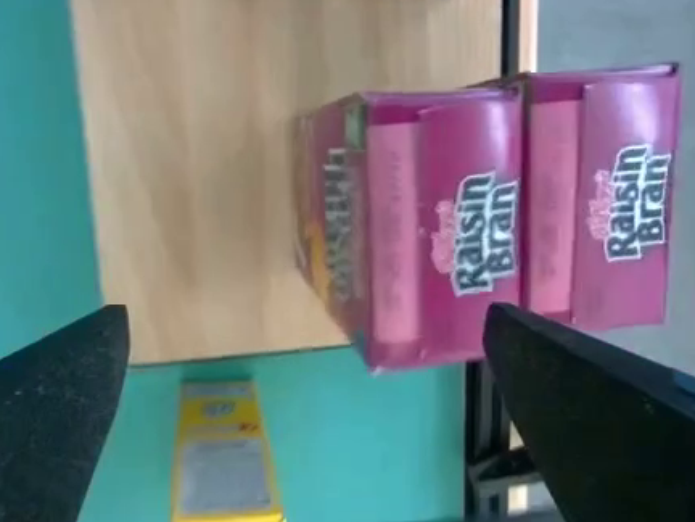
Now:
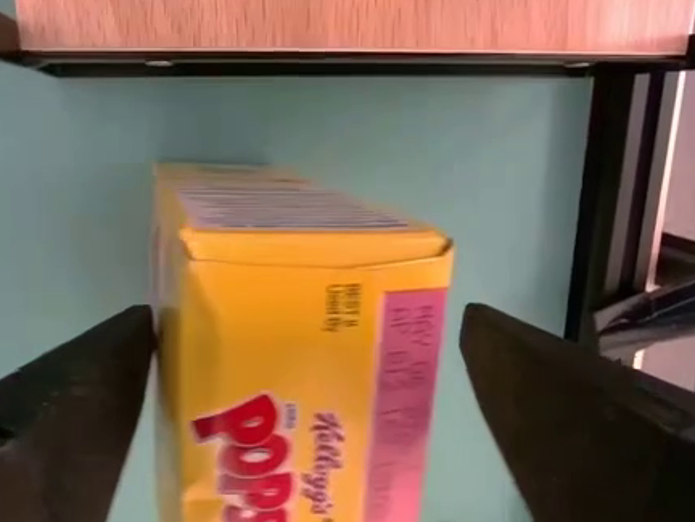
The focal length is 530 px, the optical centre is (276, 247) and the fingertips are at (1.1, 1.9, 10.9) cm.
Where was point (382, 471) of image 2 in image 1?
out of view
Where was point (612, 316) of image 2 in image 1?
[481, 469]
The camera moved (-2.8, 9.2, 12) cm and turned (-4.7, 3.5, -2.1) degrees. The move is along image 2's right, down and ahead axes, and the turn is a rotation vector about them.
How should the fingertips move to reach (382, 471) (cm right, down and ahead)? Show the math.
Match in image 1: out of view, so can't triangulate
Estimated depth ≈ 9.3 cm
Right of the camera = (x − centre x) × depth ÷ focal length = (382 − 276) × 9.3 ÷ 530 = 1.9 cm
Down from the camera = (y − centre y) × depth ÷ focal length = (471 − 247) × 9.3 ÷ 530 = 3.9 cm
Offset = (right, down, depth) − fingertips = (1.9, 3.9, 9.3) − (1.1, 1.9, 10.9) = (0.8, 2.0, -1.6) cm
Between the fingers? maybe
